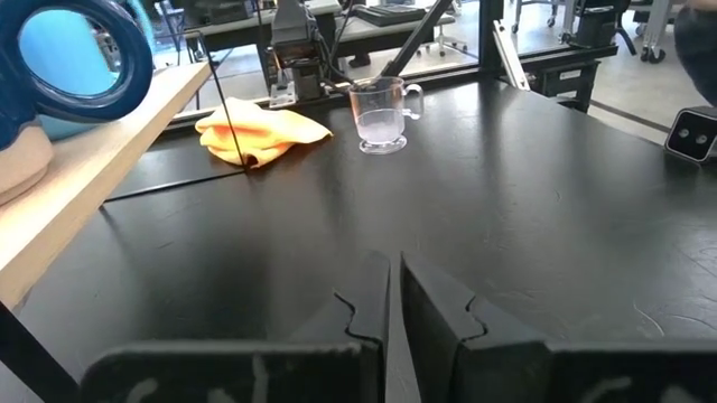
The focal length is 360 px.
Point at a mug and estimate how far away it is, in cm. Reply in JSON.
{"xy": [376, 96], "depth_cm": 45.4}
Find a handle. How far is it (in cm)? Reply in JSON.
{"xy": [417, 115], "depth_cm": 47.9}
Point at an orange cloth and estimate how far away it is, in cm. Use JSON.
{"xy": [270, 130], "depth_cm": 51.7}
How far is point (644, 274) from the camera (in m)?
0.256
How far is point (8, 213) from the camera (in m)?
0.140
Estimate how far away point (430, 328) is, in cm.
7.5
